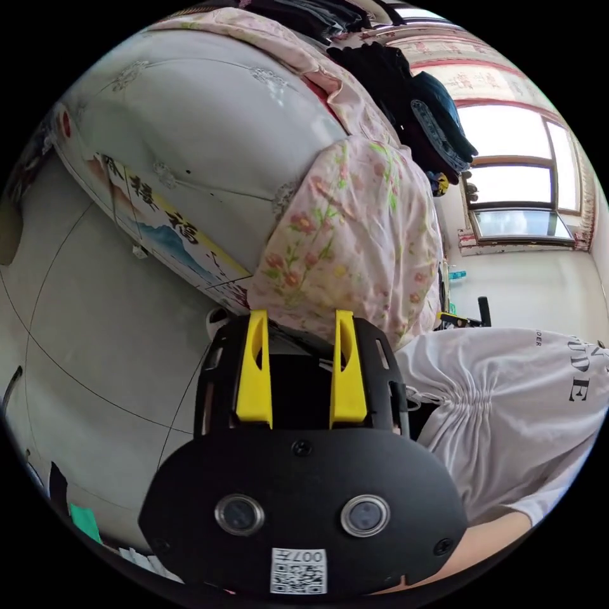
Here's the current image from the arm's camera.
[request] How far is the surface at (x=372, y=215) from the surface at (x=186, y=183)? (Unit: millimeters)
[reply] Around 149mm.
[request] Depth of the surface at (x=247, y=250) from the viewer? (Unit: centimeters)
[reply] Around 15.3cm.
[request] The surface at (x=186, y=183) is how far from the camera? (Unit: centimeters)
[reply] Around 9.0cm.
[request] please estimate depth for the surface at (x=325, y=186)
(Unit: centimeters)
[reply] Around 10.2cm.
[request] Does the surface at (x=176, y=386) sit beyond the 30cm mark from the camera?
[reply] Yep.
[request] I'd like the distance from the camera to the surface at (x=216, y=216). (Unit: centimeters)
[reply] Around 11.9cm.
